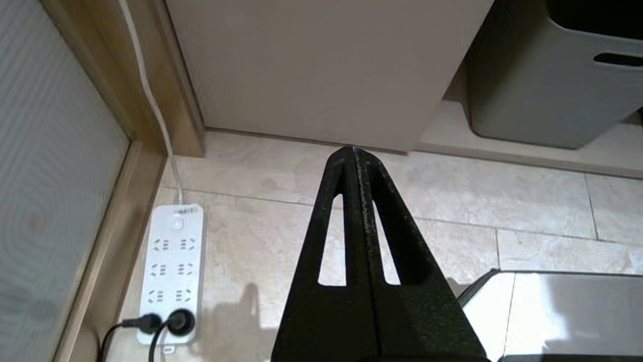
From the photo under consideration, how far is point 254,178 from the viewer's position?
824mm

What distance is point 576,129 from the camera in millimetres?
780

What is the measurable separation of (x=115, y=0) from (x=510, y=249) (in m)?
0.756

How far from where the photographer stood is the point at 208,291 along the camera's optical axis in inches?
28.88

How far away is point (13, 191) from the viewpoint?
443mm

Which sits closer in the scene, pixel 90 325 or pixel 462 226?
pixel 90 325

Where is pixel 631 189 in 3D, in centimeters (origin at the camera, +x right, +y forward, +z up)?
(64.1, 86.8, -1.8)

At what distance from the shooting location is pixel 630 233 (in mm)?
826

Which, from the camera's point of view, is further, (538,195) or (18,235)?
(538,195)

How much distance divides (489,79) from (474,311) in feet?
1.480

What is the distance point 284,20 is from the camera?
1.838 feet

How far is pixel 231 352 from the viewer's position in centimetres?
69.2

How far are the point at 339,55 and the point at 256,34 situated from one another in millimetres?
122

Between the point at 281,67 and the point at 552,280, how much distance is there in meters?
0.473

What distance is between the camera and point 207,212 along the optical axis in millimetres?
794

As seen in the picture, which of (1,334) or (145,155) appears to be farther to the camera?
(145,155)

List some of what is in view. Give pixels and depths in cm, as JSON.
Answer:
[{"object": "white power strip", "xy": [171, 271], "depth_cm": 73.2}]

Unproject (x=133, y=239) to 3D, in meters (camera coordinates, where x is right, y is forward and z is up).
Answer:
(-0.335, 0.739, -0.104)
